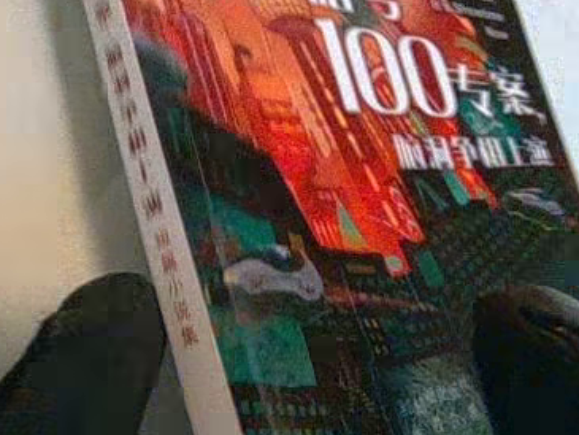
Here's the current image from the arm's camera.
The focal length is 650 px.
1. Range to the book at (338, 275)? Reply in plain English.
Looks like 0.123 m.
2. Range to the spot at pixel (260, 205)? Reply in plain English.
Looks like 0.119 m.
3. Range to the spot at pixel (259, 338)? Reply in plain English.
Looks like 0.108 m.
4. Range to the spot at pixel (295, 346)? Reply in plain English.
Looks like 0.112 m.
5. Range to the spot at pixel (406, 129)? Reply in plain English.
Looks like 0.149 m.
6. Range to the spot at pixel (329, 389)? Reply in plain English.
Looks like 0.112 m.
